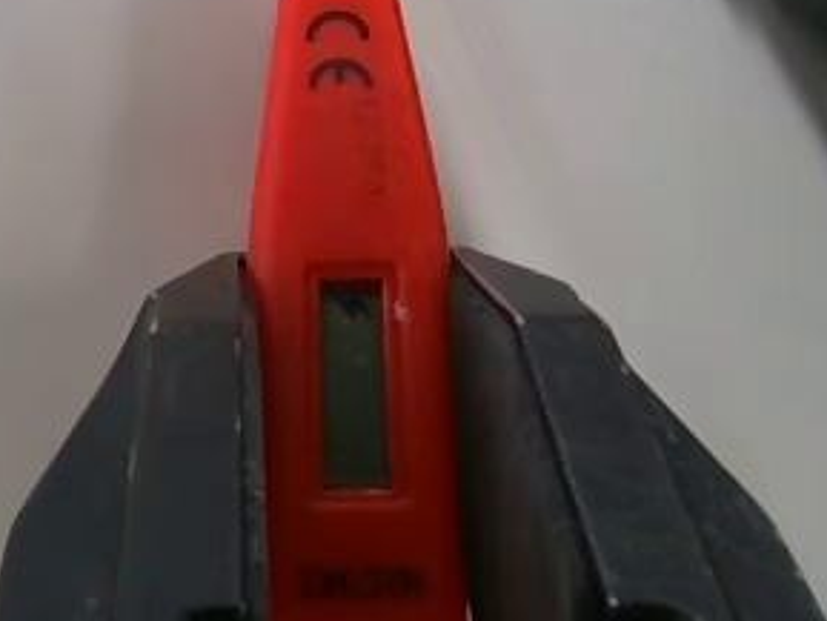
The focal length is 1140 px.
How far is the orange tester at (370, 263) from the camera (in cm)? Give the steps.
Real span ≈ 1.6 cm
Edges: (250, 268), (447, 261)
Span in the image = √((447 − 250)² + (268 − 261)²) = 197 px
Depth = focal length × real span / span in the image = 1140 × 1.6 / 197 = 9.3 cm
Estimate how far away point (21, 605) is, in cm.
6.3
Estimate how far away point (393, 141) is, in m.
0.092
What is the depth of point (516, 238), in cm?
10.9
